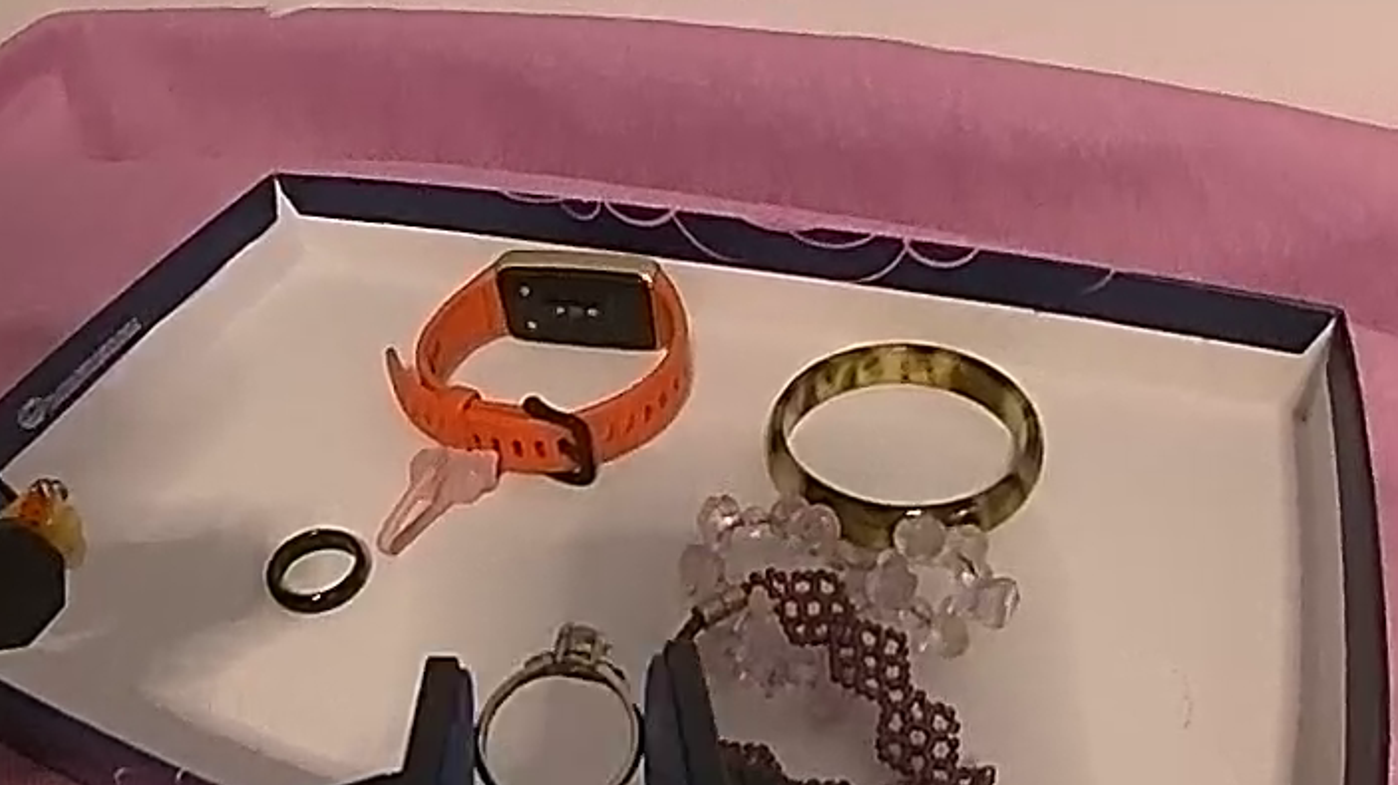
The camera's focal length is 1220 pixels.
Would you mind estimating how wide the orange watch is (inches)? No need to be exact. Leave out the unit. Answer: 3
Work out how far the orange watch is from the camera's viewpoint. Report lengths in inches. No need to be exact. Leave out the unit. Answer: 12
